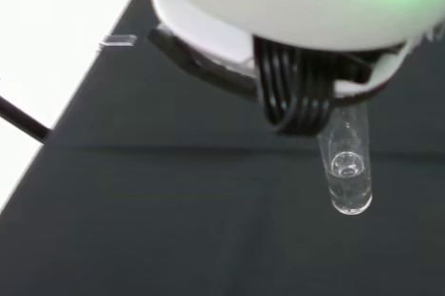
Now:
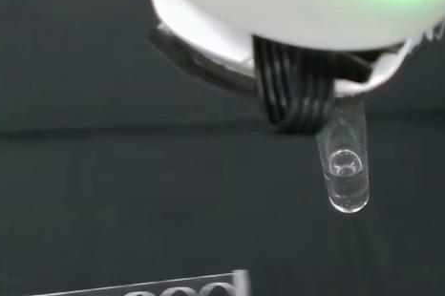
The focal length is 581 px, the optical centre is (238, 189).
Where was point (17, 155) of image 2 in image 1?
[443, 174]
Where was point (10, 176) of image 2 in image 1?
[438, 194]
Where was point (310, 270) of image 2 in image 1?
out of view
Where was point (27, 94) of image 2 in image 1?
out of view
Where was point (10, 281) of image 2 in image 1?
out of view
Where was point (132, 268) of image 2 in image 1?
out of view
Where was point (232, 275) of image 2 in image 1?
out of view
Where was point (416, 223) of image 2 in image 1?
out of view
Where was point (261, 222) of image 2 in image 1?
out of view
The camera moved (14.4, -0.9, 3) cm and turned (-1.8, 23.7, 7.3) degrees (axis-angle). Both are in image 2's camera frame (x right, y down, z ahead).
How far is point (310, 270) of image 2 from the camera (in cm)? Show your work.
Same point in image 1: out of view, so can't triangulate
Depth ≈ 44.3 cm
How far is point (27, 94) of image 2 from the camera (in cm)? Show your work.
Same point in image 1: out of view, so can't triangulate
Depth ≈ 54.6 cm
